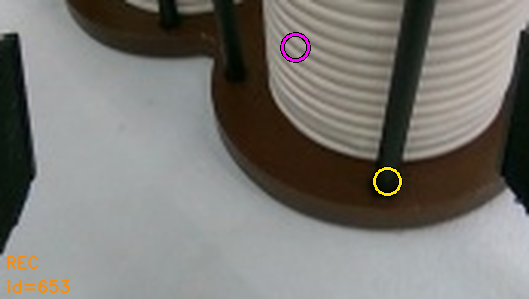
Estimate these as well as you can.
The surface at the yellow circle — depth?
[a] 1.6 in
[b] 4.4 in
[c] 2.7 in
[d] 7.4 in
d

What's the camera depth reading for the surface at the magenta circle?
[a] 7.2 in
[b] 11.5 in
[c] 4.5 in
a

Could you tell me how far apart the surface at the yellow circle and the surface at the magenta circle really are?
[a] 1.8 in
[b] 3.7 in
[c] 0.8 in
a

